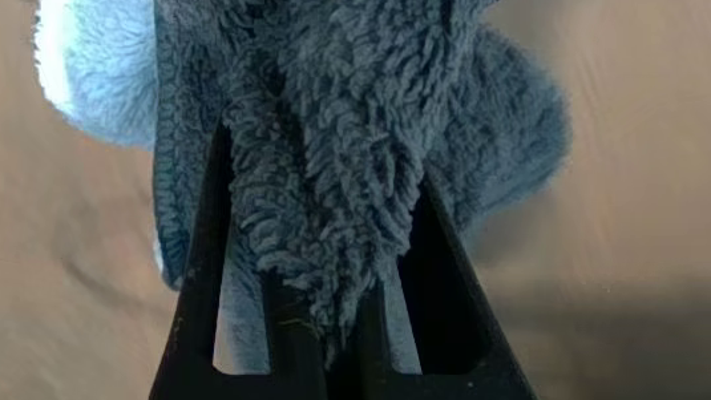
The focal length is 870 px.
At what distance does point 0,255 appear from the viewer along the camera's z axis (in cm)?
48.3

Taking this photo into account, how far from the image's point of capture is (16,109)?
431 millimetres

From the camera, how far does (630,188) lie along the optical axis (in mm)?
473

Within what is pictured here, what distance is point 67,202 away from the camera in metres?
0.464

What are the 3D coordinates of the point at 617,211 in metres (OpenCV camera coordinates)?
(0.134, 0.006, 0.480)

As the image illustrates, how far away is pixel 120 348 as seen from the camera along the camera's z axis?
1.720 ft

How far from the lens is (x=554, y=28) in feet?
1.383

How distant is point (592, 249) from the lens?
492mm

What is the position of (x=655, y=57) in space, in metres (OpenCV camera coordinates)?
(0.140, -0.068, 0.432)

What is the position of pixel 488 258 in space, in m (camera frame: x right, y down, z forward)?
(0.070, 0.032, 0.494)

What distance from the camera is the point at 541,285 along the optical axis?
50.5 cm

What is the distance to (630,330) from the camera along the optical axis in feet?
1.722
